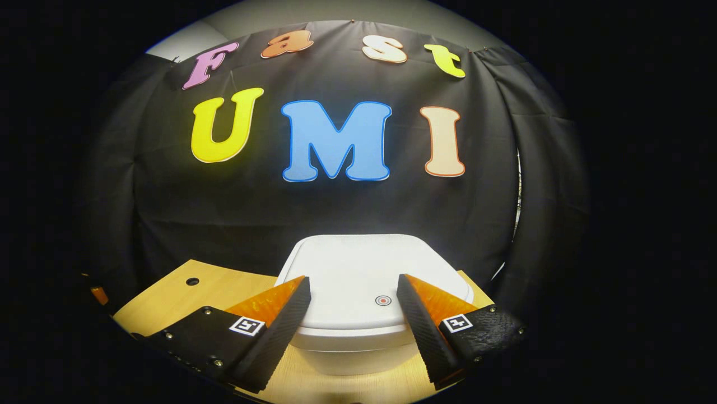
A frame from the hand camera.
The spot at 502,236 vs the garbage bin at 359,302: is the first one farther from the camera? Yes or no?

yes

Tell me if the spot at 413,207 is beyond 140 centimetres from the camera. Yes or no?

no

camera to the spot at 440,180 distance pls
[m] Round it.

0.57 metres

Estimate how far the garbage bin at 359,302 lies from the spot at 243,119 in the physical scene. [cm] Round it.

62 centimetres

